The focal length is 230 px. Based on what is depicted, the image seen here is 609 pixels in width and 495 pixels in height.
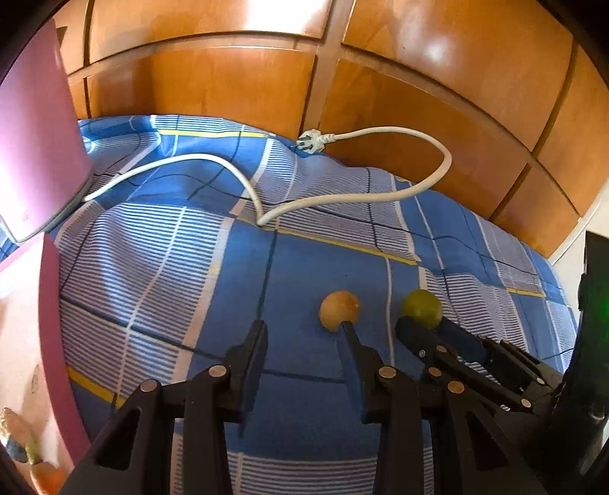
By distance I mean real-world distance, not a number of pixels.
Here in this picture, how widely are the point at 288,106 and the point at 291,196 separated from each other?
0.441 feet

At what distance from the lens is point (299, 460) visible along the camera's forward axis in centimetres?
9.4

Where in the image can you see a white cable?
(357, 198)

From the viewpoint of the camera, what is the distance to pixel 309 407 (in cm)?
11.6

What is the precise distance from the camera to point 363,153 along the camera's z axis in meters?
0.287

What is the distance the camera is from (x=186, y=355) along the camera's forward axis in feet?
0.378

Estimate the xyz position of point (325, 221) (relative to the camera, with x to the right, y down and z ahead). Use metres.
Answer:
(0.021, -0.040, 0.211)

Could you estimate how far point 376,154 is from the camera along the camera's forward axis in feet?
0.940

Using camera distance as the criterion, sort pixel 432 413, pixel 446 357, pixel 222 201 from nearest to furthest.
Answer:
1. pixel 432 413
2. pixel 446 357
3. pixel 222 201

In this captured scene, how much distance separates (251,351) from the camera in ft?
0.286

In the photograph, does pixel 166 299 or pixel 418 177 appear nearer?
pixel 166 299

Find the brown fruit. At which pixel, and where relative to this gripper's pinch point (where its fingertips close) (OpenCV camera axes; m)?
(338, 310), offset (0.023, -0.007, 0.010)

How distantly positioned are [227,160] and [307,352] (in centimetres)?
23.1

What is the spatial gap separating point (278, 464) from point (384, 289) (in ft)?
0.471

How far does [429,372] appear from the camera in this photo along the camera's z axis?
8.4cm

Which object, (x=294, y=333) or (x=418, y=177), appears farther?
(x=418, y=177)

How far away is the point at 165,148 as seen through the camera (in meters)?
0.249

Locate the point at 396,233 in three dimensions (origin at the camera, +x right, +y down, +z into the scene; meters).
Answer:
(0.098, -0.033, 0.225)

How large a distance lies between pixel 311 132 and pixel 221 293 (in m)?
0.231
